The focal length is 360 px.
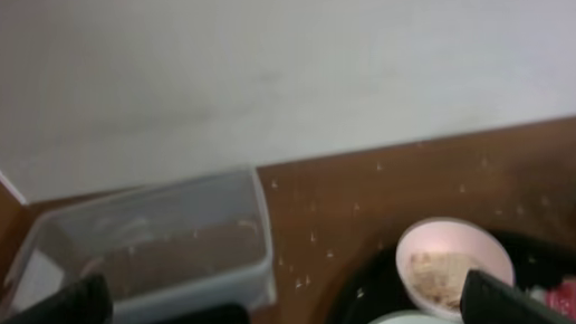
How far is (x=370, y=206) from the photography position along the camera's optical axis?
0.546m

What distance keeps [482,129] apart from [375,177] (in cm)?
22.4

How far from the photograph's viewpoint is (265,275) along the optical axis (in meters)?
0.408

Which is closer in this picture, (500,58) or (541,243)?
(541,243)

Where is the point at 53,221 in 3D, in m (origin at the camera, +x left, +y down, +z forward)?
(0.337, 0.086, 0.516)

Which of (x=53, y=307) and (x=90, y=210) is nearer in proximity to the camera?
(x=53, y=307)

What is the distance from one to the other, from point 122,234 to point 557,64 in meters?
0.739

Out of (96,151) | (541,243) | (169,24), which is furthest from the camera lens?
(96,151)

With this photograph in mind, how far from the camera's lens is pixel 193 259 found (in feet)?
1.719

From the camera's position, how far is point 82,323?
8.2 centimetres

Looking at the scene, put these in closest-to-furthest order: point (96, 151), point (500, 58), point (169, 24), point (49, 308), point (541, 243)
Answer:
point (49, 308), point (541, 243), point (169, 24), point (500, 58), point (96, 151)

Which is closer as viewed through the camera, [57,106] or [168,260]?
[168,260]

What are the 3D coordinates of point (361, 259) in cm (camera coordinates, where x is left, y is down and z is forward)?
(-9.7, 12.9, 47.9)

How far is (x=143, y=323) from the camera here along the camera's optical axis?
41.5 centimetres

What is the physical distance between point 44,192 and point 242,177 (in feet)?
1.421

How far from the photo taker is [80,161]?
2.118 ft

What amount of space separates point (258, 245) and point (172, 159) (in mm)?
246

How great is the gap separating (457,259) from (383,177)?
0.190 meters

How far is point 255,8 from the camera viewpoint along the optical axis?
0.498 m

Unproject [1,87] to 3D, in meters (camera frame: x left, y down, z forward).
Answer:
(0.437, -0.113, 0.548)

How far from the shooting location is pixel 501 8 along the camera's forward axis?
51.5 centimetres

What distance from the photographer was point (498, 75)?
580mm
